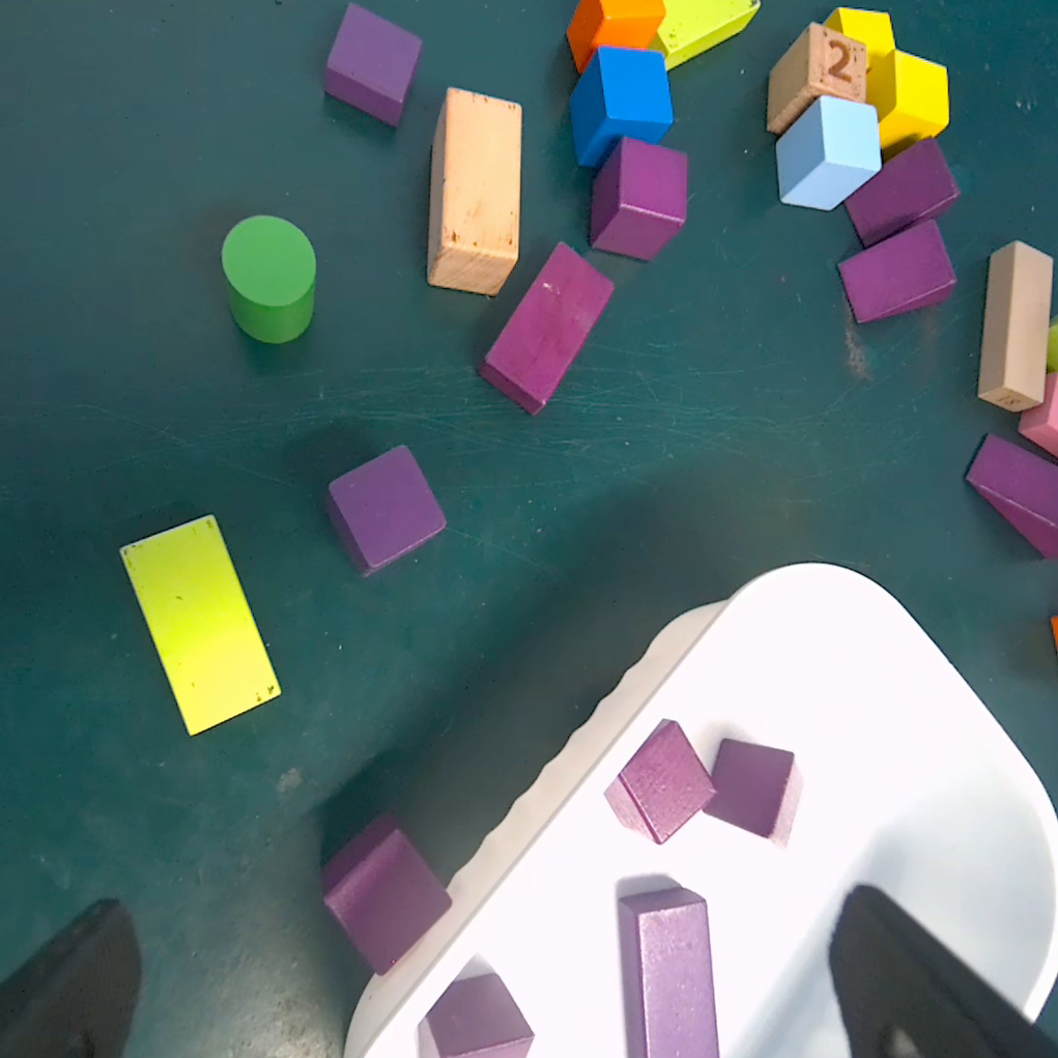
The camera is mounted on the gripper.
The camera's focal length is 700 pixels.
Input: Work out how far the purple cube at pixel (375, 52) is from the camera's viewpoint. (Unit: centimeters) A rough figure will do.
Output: 26
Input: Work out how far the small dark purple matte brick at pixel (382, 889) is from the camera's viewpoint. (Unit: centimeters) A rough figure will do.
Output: 21
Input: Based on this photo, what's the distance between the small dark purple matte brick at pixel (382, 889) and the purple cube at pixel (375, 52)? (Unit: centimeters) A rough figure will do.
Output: 27
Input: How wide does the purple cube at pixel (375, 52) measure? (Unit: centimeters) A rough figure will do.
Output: 3
